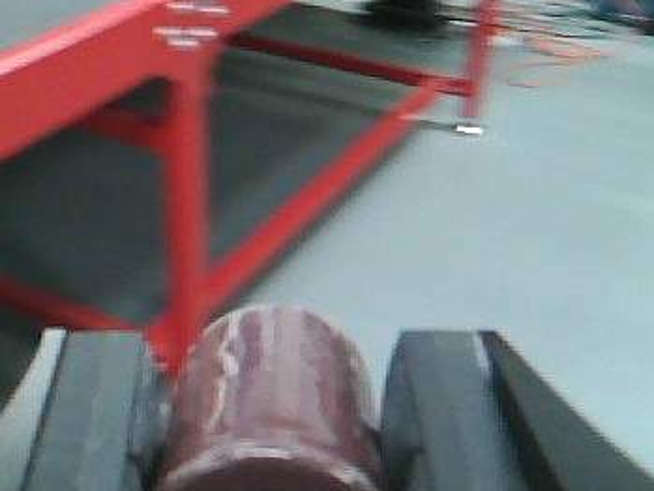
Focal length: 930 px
* **closer one (the spot at column 358, row 298, the cylindrical capacitor at column 270, row 446):** The cylindrical capacitor at column 270, row 446
* **the red-framed table at column 47, row 85 z distance from camera:** 1.00 m
* **the spot at column 594, row 332 distance to camera:** 1.80 m
* **camera-to-spot at column 591, row 342 distance:** 1.77 m
* **camera-nearest of the spot at column 45, row 34 and the spot at column 460, row 180:** The spot at column 45, row 34
* **the spot at column 486, row 210 depth from viewpoint:** 2.15 m
* **the spot at column 4, row 214 depth value:** 2.05 m
* **direct distance the red-framed table at column 47, row 85–the spot at column 460, row 180:** 1.40 m
